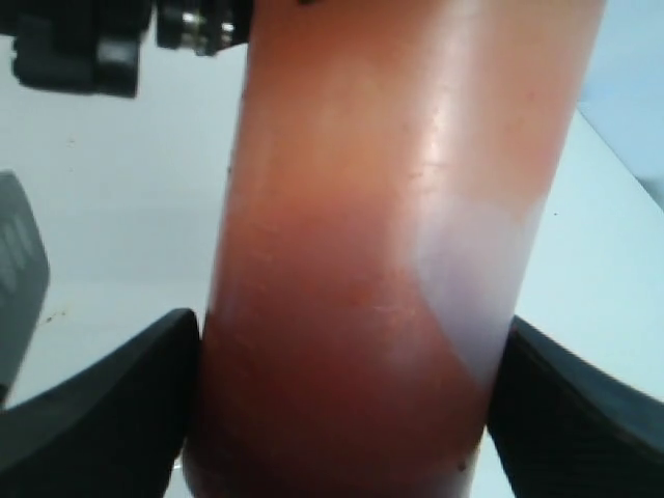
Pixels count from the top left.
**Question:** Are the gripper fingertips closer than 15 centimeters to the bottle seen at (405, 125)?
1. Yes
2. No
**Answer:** 1

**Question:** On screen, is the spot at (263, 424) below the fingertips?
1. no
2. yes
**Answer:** 2

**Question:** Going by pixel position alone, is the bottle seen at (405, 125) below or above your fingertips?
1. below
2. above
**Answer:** 2

